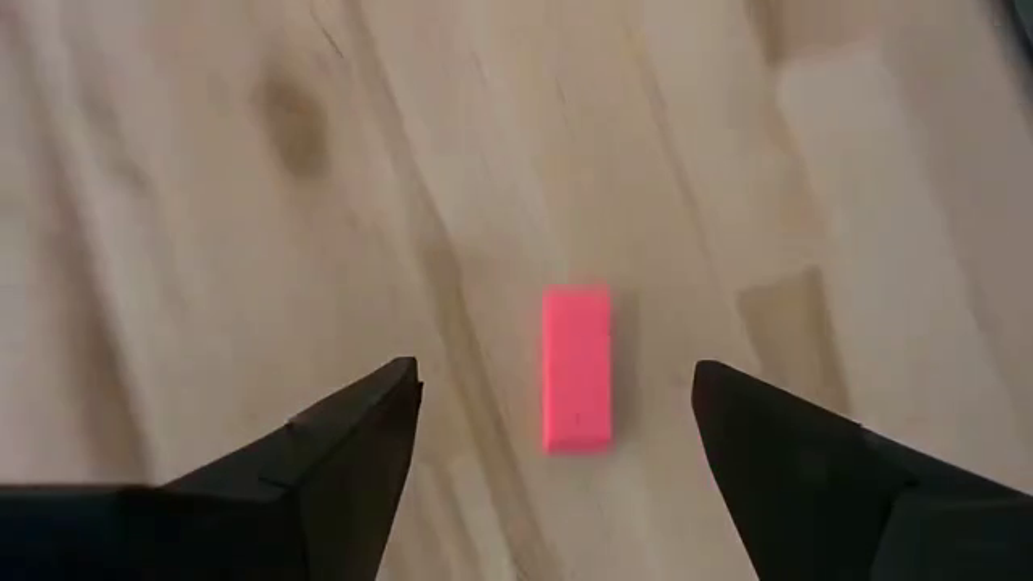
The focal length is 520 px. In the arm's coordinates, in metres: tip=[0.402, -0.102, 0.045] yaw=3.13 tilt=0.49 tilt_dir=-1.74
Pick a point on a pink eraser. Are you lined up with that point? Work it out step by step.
Pink eraser: at (577, 370)
Going straight down, the gripper lands at: (538, 380)
Gap right in the image: about 0.011 m
Gap up in the image: about 0.003 m
Image right, in the arm's axes = (cos(yaw), sin(yaw)) = (cos(3.13), sin(3.13)) = (-1.000, 0.012)
Image up, in the arm's axes = (-sin(yaw), cos(yaw)) = (-0.012, -1.000)
Move = gap right * image right + gap up * image up = 0.011 * (-1.000, 0.012) + 0.003 * (-0.012, -1.000) = (-0.011, -0.003) m
Goal = tip + move = (0.402, -0.102) + (-0.011, -0.003) = (0.391, -0.105) m
Distance to move = sqrt((-0.011)^2 + (-0.003)^2) = 0.011 m
Lined up (within 0.02 m)? 0.011 < 0.02, so yes
